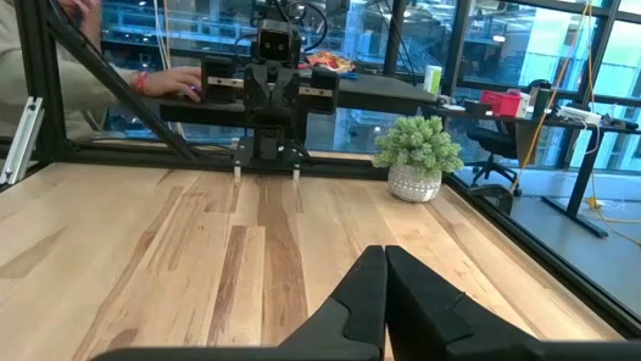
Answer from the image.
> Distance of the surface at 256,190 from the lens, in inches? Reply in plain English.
The surface at 256,190 lies at roughly 26.0 inches from the camera.
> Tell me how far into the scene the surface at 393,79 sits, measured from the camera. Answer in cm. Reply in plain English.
The distance from the camera to the surface at 393,79 is 137.1 centimetres.
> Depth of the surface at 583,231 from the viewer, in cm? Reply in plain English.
The distance from the camera to the surface at 583,231 is 268.0 centimetres.
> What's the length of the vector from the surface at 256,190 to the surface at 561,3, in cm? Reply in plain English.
As the crow flies, the surface at 256,190 to the surface at 561,3 is 397.5 centimetres.
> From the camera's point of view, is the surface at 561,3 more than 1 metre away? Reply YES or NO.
YES.
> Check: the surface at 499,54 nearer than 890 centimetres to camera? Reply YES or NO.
YES.
